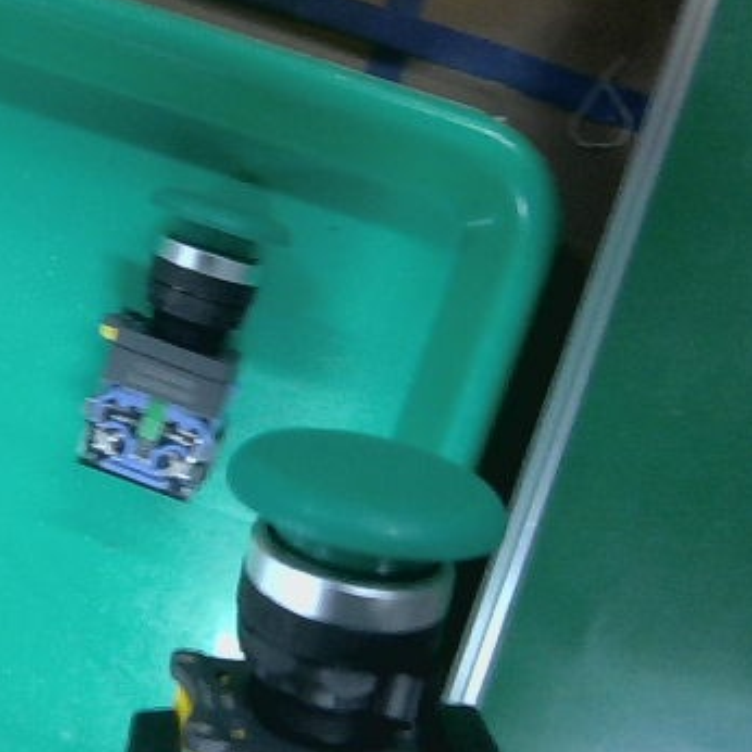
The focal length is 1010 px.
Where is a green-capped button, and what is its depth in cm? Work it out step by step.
Pixel: (346, 492)
Endpoints: (230, 476), (505, 516)
Size in pixels = sqrt((505 - 230)^2 + (516 - 476)^2) = 278 px
Physical size: about 4.0 cm
Depth = focal length * physical size / size in pixels = 1010 * 4.0 / 278 = 14.5 cm
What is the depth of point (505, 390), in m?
0.26
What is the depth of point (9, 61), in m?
0.28
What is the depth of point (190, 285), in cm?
25.8
